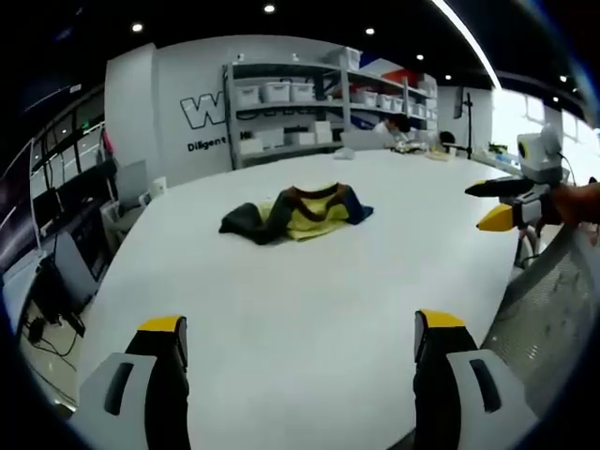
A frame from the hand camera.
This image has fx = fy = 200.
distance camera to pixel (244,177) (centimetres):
87.4
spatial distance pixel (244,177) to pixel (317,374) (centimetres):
85.7
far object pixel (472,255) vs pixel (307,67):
pixel (307,67)
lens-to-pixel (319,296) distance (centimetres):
24.7
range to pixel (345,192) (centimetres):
39.5
